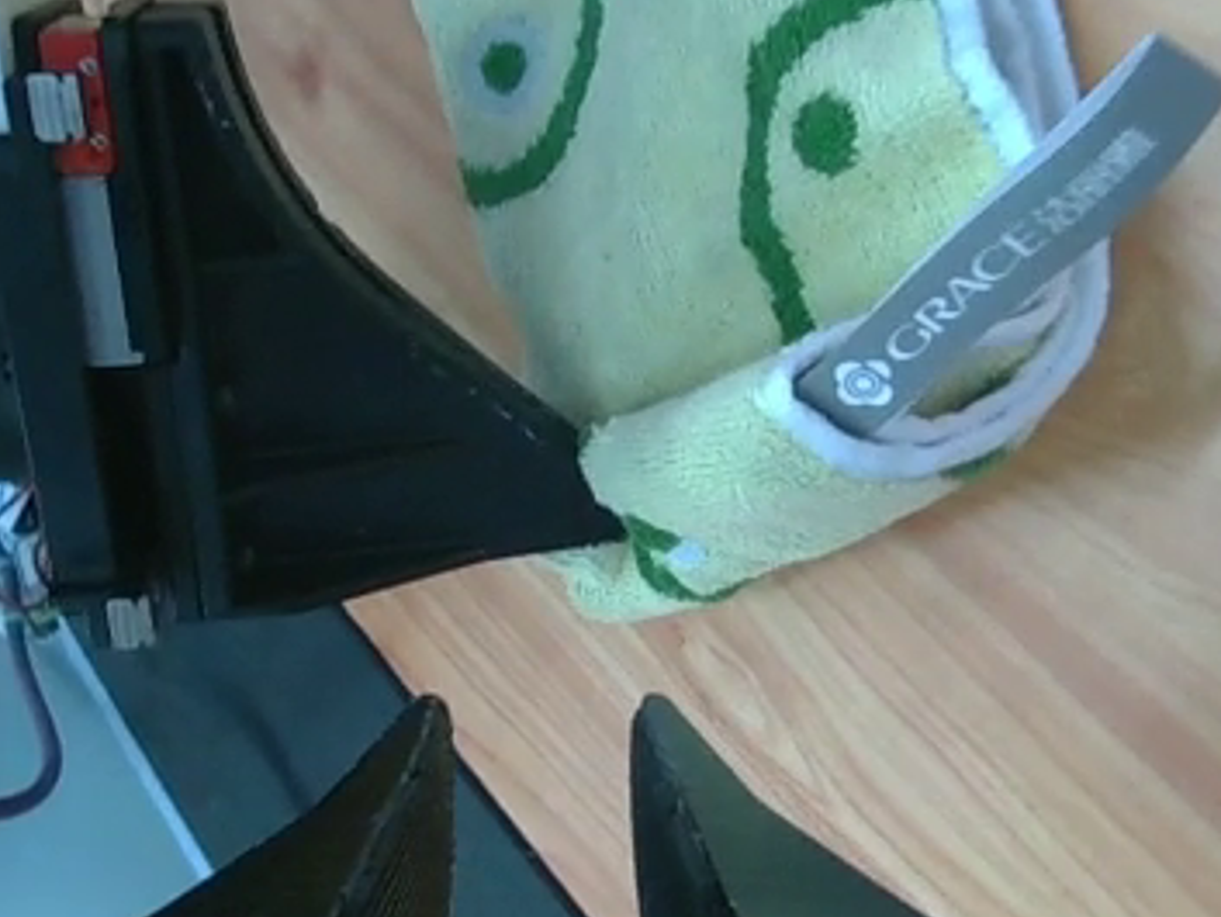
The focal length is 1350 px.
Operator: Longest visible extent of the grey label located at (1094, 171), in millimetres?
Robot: I make the grey label located at (1094, 171) about 65 mm.
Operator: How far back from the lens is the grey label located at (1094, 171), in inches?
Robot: The grey label located at (1094, 171) sits about 6.1 in away.
